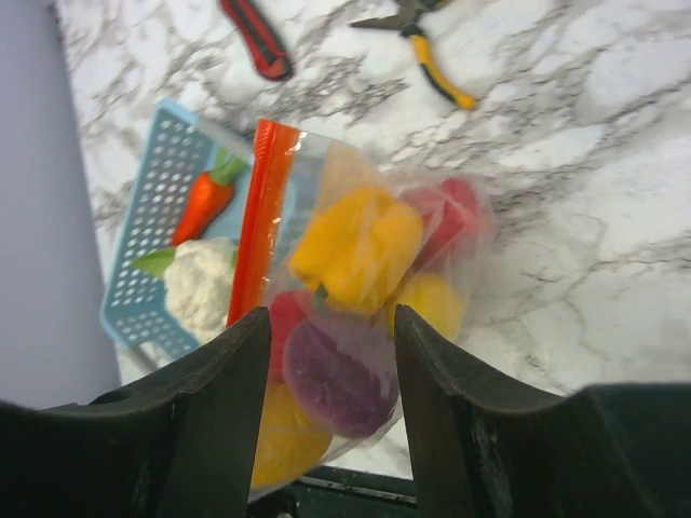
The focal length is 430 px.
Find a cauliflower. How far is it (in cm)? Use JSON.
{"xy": [198, 277], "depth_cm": 43.7}
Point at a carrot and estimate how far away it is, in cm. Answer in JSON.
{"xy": [212, 191], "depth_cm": 47.3}
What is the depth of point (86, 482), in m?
0.05
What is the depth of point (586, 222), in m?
0.32
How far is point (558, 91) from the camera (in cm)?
32.0
